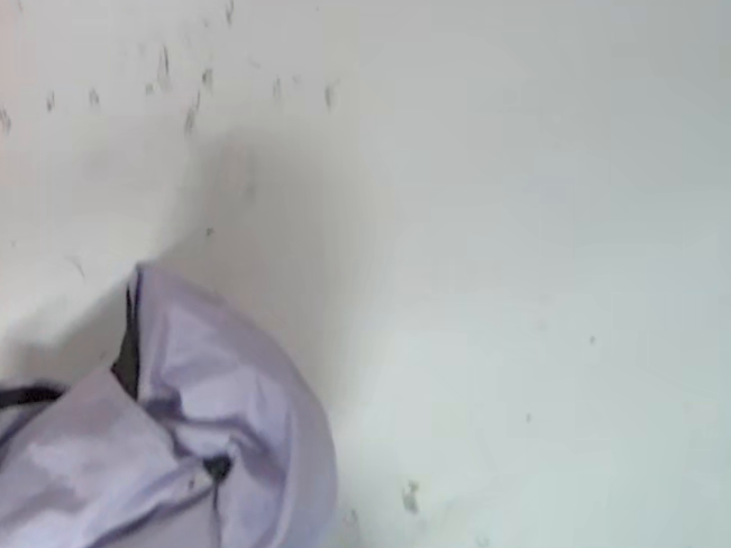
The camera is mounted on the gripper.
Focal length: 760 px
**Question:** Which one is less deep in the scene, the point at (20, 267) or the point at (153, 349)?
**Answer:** Looks like the point at (153, 349).

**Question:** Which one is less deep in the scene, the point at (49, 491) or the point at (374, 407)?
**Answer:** Looks like the point at (49, 491).

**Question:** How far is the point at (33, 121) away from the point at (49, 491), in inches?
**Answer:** Best guess: 5.2 inches.

